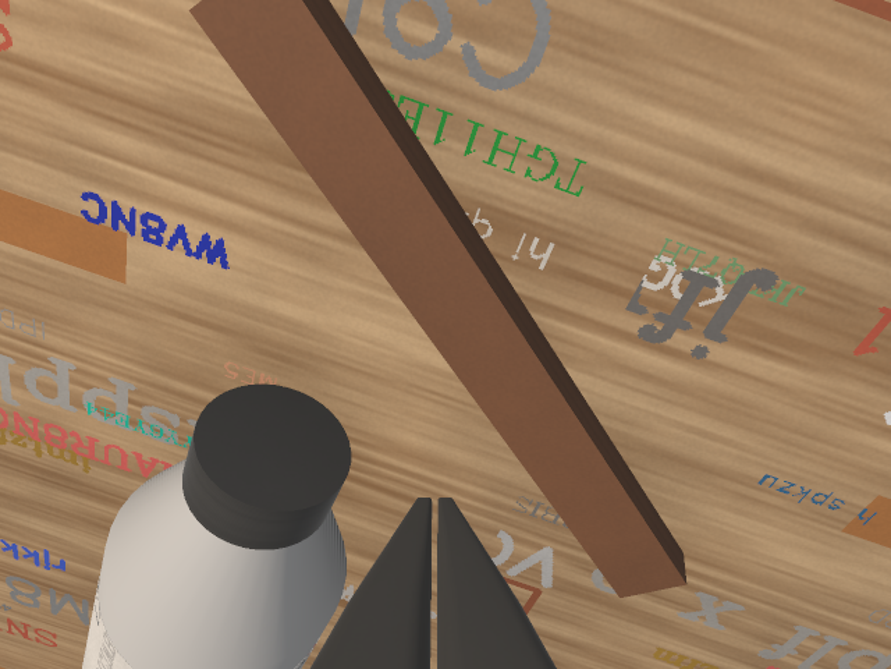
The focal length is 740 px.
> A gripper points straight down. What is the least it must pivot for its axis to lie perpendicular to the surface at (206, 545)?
31 degrees
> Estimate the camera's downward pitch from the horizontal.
52 degrees
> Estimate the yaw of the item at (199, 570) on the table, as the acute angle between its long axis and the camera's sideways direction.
67 degrees
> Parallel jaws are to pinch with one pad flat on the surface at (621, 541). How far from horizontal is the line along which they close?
90 degrees
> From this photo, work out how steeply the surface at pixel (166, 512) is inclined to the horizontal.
63 degrees
